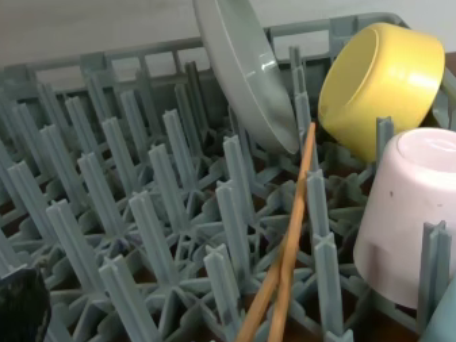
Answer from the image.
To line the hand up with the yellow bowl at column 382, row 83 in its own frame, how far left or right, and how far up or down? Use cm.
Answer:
8.5 cm to the right, 3.4 cm down
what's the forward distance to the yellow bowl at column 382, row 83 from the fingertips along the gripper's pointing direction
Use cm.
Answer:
22.9 cm
